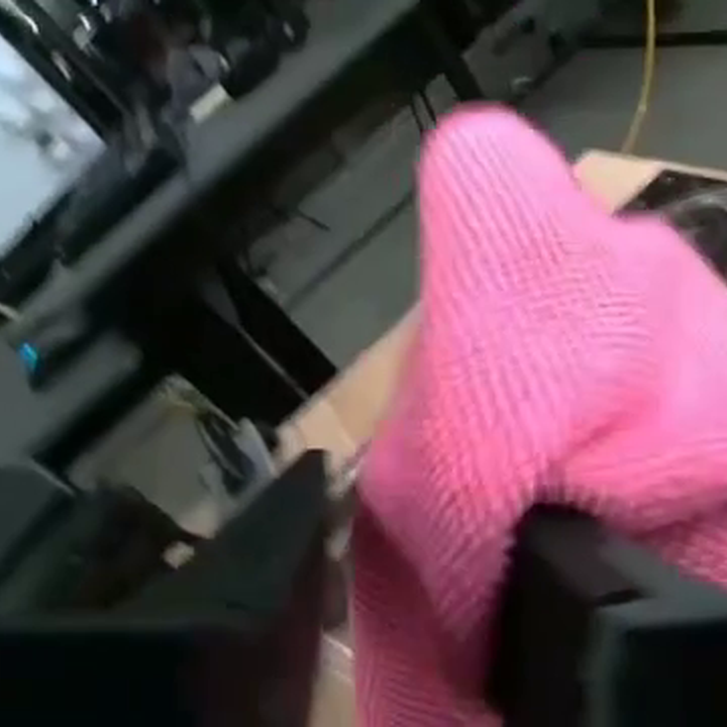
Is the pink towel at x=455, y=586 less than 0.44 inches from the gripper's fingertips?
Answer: No
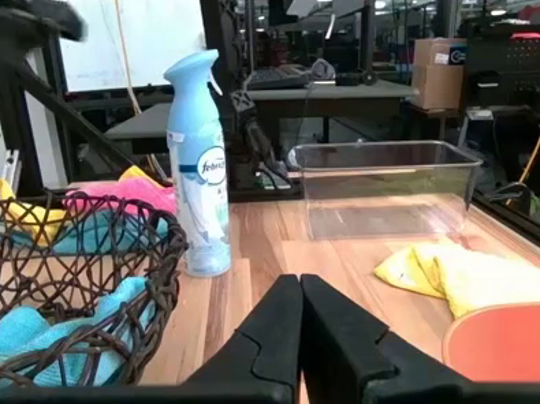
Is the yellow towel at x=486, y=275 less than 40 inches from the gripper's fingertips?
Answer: Yes
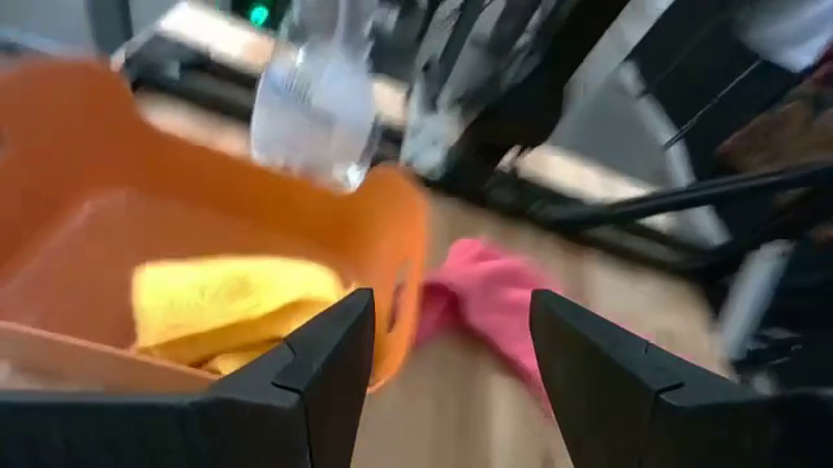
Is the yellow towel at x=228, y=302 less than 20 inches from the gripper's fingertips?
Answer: Yes
